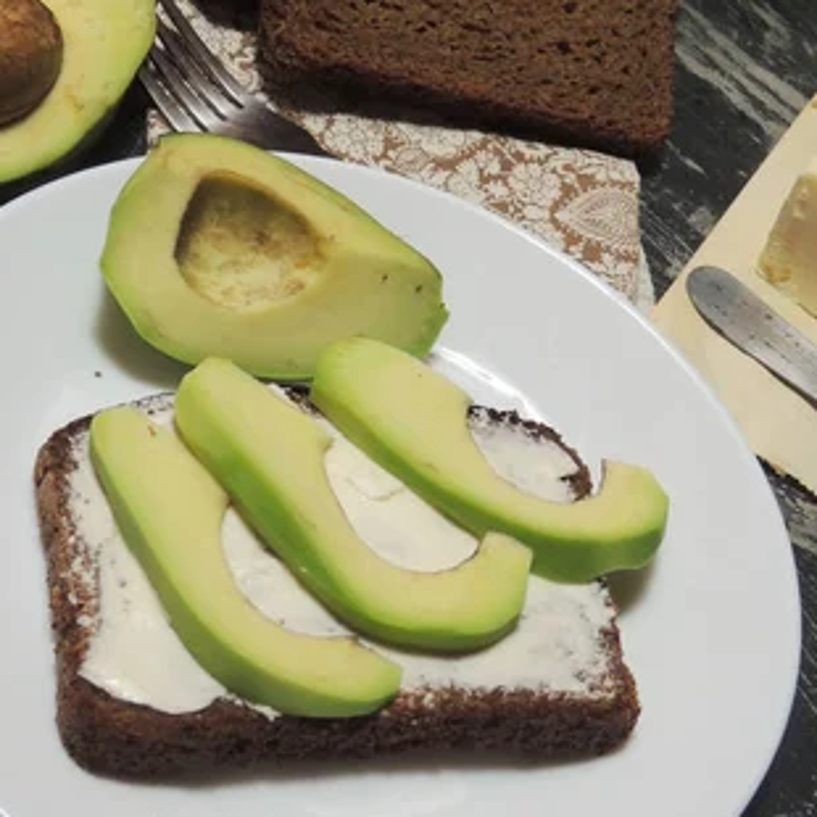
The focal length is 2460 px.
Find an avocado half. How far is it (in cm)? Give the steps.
Pixel: (259, 262)
Opposite edges: (112, 220), (446, 314)
Size in the image = √((446 − 112)² + (314 − 220)²) = 347 px
True size ≈ 7.6 cm
Distance from the camera = focal length × true size ÷ size in the image = 2460 × 7.6 ÷ 347 = 53.9 cm
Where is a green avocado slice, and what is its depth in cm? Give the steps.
Pixel: (322, 528)
Opposite edges: (177, 394), (488, 644)
Size in the image = √((488 − 177)² + (644 − 394)²) = 399 px
True size ≈ 8.0 cm
Distance from the camera = focal length × true size ÷ size in the image = 2460 × 8.0 ÷ 399 = 49.3 cm
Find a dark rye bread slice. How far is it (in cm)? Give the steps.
Pixel: (309, 739)
Opposite edges: (56, 639), (636, 712)
Size in the image = √((636 − 56)² + (712 − 639)²) = 585 px
True size ≈ 11.6 cm
Distance from the camera = focal length × true size ÷ size in the image = 2460 × 11.6 ÷ 585 = 48.8 cm
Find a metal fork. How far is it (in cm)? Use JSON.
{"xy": [209, 85], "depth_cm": 61.5}
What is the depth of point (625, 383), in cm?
58.1
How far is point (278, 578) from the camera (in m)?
0.492
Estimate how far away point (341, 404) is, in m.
0.516
